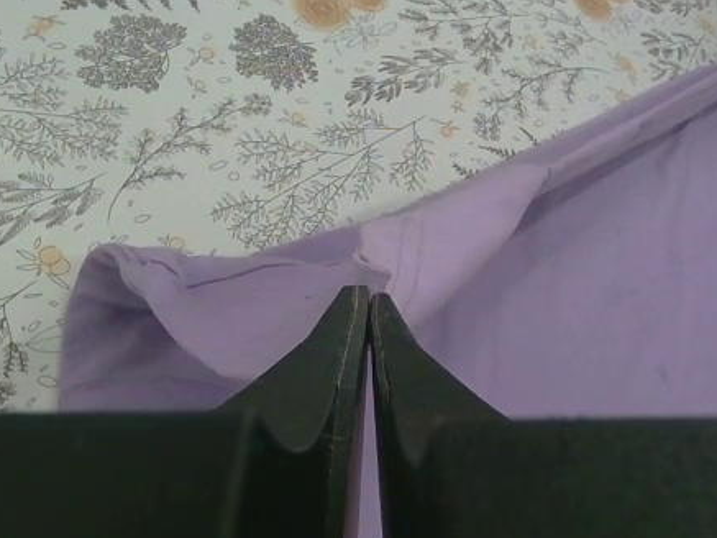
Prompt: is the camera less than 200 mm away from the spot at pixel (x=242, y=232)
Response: No

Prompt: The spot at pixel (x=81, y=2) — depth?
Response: 394 mm

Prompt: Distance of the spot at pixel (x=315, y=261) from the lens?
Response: 348 mm

